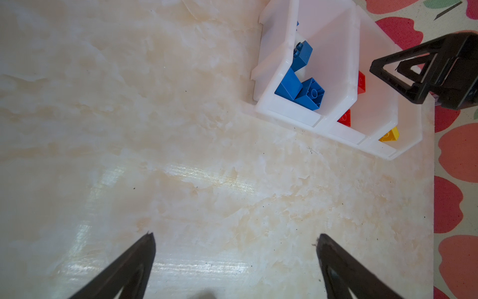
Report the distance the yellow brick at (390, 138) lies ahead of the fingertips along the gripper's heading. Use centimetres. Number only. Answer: 25.4
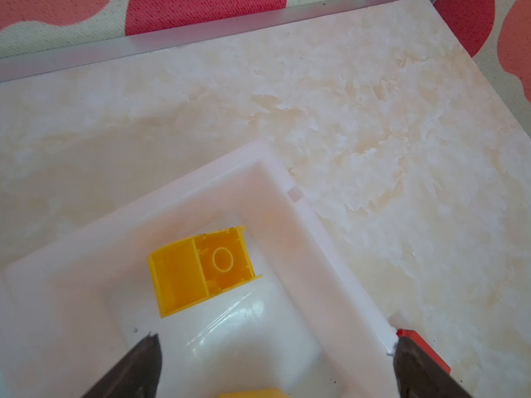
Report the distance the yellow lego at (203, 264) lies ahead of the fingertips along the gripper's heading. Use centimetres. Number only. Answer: 6.1
